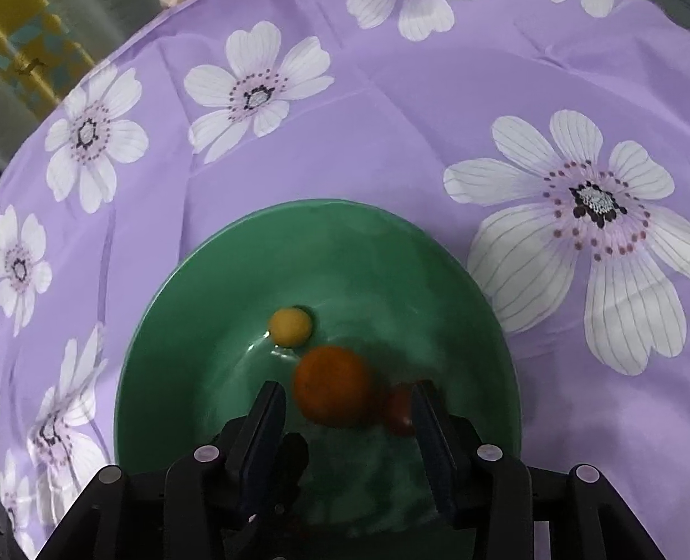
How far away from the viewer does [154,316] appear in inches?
7.13

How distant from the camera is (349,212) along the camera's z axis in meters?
0.166

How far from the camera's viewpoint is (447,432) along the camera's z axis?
82 mm

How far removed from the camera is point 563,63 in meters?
0.314

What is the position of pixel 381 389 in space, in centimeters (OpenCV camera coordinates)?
(1.9, 5.7, 17.3)

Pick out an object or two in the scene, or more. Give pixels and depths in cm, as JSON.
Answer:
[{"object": "small red fruit", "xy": [398, 410], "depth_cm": 15.0}, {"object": "small yellow fruit", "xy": [290, 326], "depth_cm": 20.1}, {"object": "green bowl", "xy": [409, 275], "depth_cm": 16.3}, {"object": "orange fruit", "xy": [333, 386], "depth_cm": 15.3}]

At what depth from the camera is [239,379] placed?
8.35 inches

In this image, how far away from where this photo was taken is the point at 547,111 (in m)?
0.278

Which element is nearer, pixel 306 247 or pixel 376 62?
pixel 306 247

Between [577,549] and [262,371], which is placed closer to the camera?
[577,549]

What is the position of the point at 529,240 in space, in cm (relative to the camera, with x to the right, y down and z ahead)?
(12.4, -2.8, 20.7)

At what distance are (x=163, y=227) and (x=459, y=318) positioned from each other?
349 millimetres

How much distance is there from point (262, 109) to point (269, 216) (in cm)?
33.3

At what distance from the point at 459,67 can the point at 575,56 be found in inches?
6.51

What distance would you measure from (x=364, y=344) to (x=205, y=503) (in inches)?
5.51

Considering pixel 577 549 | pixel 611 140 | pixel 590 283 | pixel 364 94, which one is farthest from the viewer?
pixel 364 94

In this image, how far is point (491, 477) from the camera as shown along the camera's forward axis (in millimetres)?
63

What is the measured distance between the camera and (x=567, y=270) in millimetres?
188
